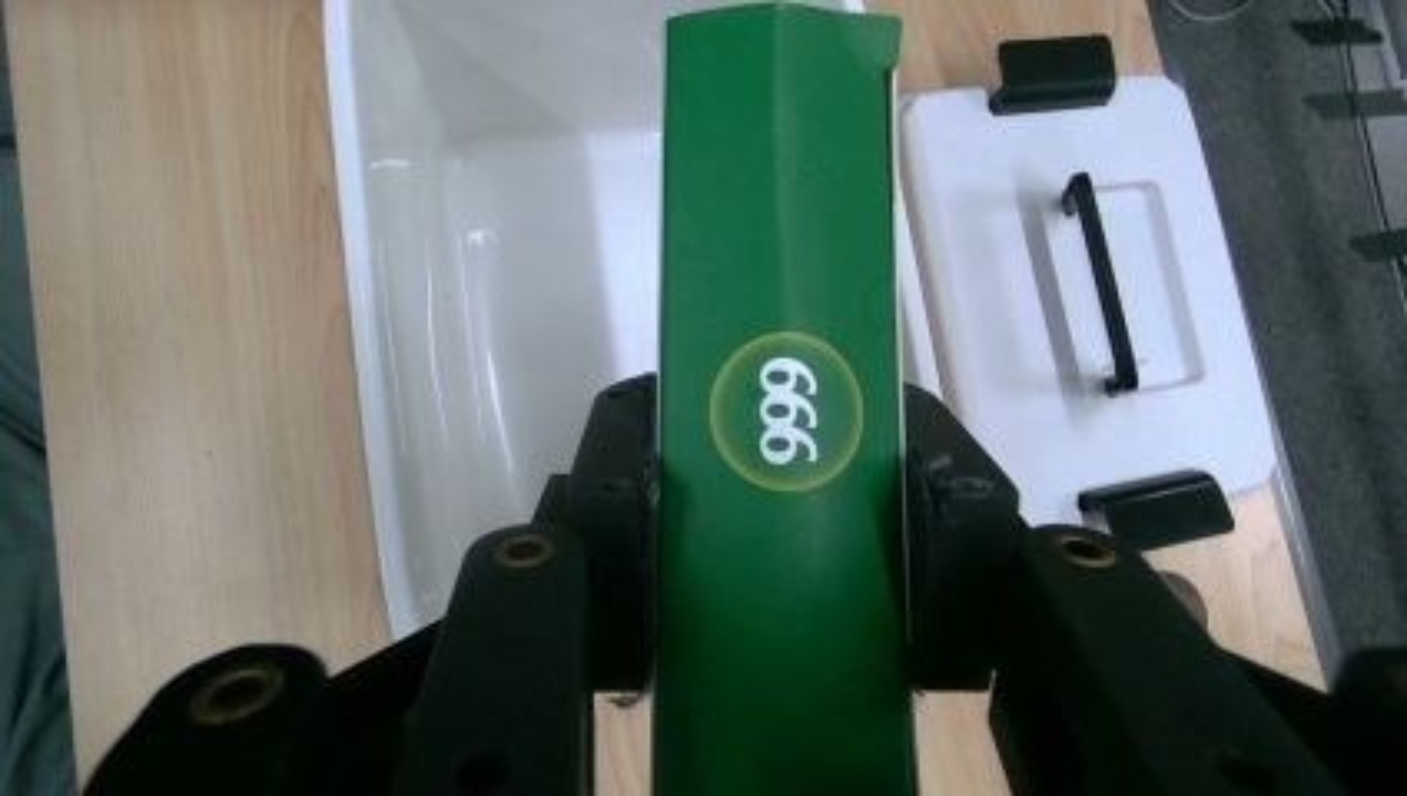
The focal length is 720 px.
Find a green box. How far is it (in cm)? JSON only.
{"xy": [784, 708], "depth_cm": 8.0}
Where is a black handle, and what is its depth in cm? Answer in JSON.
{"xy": [1076, 200], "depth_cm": 33.0}
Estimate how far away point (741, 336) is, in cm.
8.7
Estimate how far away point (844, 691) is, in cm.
8.0
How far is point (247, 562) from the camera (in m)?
0.315
